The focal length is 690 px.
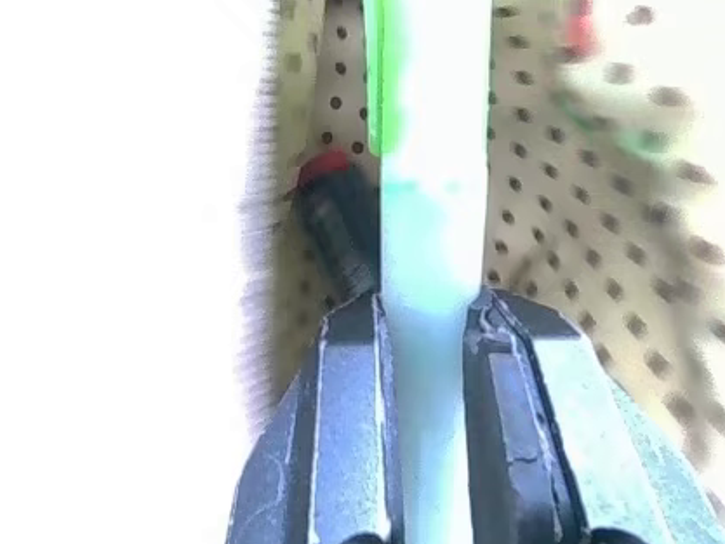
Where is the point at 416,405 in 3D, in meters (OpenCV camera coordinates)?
(0.008, 0.020, 0.102)

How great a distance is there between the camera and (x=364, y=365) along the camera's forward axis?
75 mm

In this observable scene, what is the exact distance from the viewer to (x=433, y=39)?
9.3 centimetres

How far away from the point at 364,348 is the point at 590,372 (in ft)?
0.08

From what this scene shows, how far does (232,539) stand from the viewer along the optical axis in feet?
0.20

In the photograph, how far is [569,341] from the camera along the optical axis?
0.08 meters

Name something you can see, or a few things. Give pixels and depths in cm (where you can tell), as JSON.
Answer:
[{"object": "dark marker", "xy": [334, 225]}, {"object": "green-capped marker", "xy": [430, 146], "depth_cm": 9.5}]

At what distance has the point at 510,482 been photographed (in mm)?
65

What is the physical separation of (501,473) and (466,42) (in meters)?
0.06

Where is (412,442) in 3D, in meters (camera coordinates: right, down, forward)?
(0.008, 0.025, 0.103)

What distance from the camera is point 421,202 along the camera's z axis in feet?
0.31

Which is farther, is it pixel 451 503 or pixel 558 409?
pixel 451 503

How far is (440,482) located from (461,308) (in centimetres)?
2.8

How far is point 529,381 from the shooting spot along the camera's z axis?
0.07 metres

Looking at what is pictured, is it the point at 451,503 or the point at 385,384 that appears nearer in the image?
the point at 385,384

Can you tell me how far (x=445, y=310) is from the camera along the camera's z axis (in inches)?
3.83

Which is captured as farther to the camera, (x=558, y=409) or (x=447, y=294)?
(x=447, y=294)
